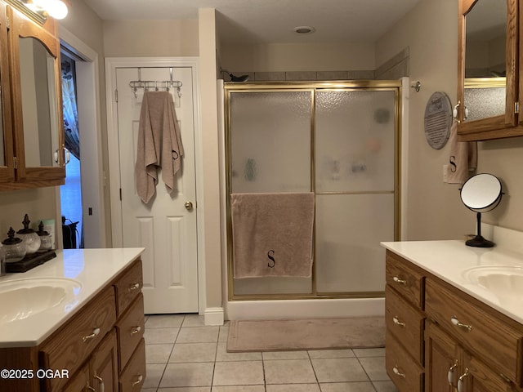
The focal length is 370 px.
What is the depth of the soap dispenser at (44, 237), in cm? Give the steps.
Edges: (42, 220), (46, 250)
Real size ≈ 14.3 cm
Size in the image = sqrt((46 - 42)^2 + (250 - 220)^2) = 30 px
Depth = focal length * real size / size in the image = 370 * 14.3 / 30 = 176.4 cm
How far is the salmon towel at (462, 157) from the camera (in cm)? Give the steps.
Edges: (456, 121), (447, 182)
Real size ≈ 33.0 cm
Size in the image = sqrt((456 - 447)^2 + (182 - 121)^2) = 62 px
Depth = focal length * real size / size in the image = 370 * 33.0 / 62 = 196.9 cm
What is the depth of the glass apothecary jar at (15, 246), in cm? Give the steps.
Edges: (10, 226), (17, 261)
Real size ≈ 14.7 cm
Size in the image = sqrt((17 - 10)^2 + (261 - 226)^2) = 36 px
Depth = focal length * real size / size in the image = 370 * 14.7 / 36 = 151.1 cm
